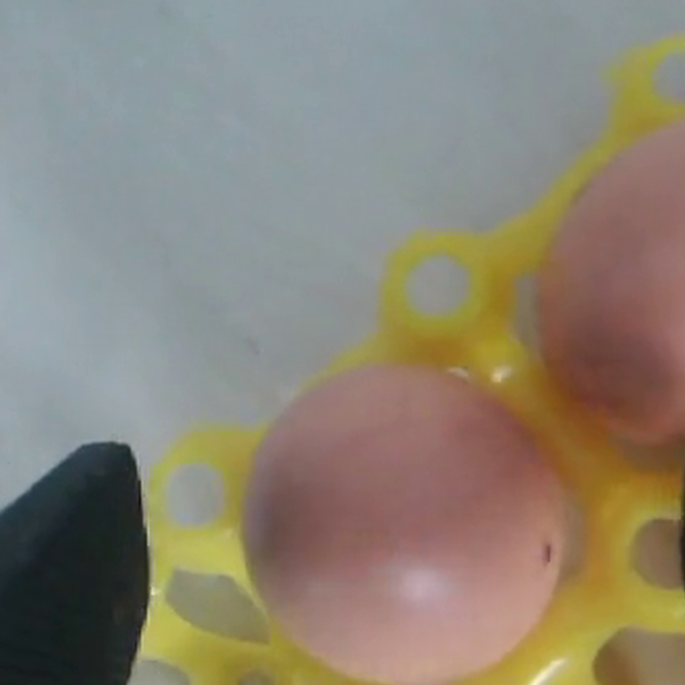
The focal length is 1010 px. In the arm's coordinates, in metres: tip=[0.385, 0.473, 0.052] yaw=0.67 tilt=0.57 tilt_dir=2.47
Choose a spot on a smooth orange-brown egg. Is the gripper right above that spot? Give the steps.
Smooth orange-brown egg: at (405, 522)
Where the gripper would land: (415, 509)
Gap right in the picture ≈ -0.001 m
Gap up in the picture ≈ -0.002 m
Picture right, in the arm's axes = (cos(yaw), sin(yaw)) = (cos(0.67), sin(0.67)) = (0.784, 0.621)
Picture up, in the arm's axes = (-sin(yaw), cos(yaw)) = (-0.621, 0.784)
Move = gap right · picture right + gap up · picture up = -0.001 · (0.784, 0.621) + (-0.002) · (-0.621, 0.784) = (0.000, -0.002) m
Goal = tip + move = (0.385, 0.473) + (0.000, -0.002) = (0.385, 0.471) m
Distance to move = √(0.000² + (-0.002)²) = 0.002 m
Lined up (within 0.02 m)? 0.002 < 0.02, so yes
